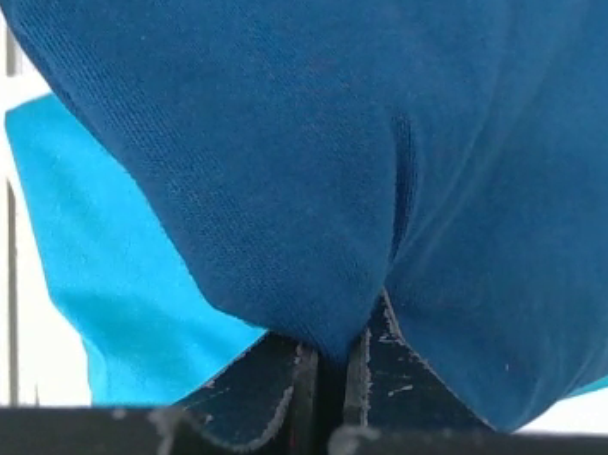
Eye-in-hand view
Input: Distance from camera: which is greater, the point at (395,93) or point (112,218)?
Output: Point (112,218).
Input: At what distance from the camera does point (222,285) appear? [cm]
Output: 12.2cm.
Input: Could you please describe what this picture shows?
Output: A close-up from a gripper camera shows dark blue fabric held at the gripper's dark jaws, with a bright turquoise fabric lying behind it on a white surface.
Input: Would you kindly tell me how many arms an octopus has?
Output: An octopus has eight arms.
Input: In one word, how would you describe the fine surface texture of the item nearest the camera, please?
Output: Ribbed
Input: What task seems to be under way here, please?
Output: The gripper seems to be picking up or handling a piece of fabric.
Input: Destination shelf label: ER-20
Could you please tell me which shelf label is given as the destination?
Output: Shelf ER-20
Input: Depth to point (392,76), please. [cm]
Output: 15.8cm.
